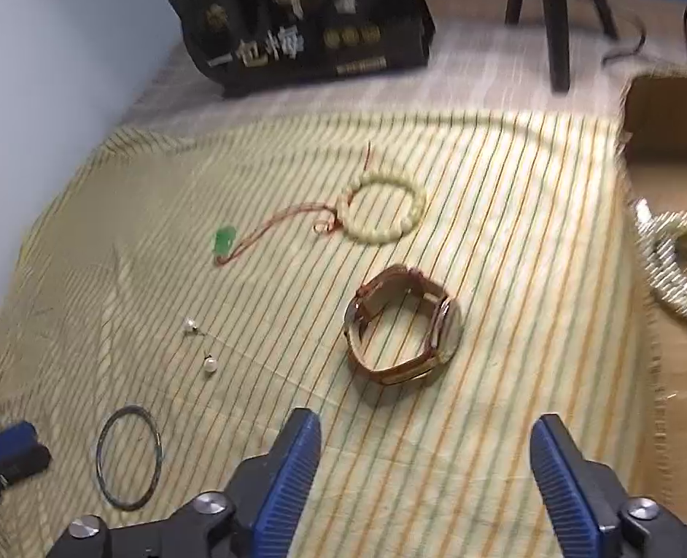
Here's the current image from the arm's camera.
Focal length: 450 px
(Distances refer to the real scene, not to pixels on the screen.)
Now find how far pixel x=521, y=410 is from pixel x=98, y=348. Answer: about 31.0 cm
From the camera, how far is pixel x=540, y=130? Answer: about 27.1 cm
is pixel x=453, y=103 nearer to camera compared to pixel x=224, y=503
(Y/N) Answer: N
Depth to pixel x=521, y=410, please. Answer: about 19.1 cm
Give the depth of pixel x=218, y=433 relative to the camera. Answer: about 24.7 cm
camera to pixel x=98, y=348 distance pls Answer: about 32.1 cm
